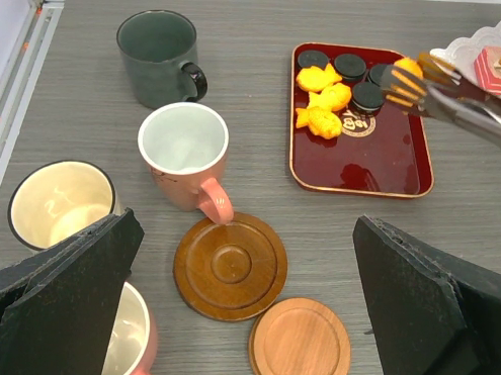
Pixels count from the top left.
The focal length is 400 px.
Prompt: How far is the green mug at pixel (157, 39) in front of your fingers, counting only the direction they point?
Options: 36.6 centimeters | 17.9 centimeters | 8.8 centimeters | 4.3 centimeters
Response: 36.6 centimeters

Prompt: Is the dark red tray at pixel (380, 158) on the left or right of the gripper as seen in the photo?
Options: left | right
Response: right

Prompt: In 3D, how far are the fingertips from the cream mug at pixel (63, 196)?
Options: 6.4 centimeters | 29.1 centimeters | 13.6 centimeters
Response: 29.1 centimeters

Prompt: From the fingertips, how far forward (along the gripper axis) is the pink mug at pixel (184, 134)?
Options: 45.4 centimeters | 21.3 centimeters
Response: 21.3 centimeters

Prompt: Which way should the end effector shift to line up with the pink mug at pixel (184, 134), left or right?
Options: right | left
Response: left

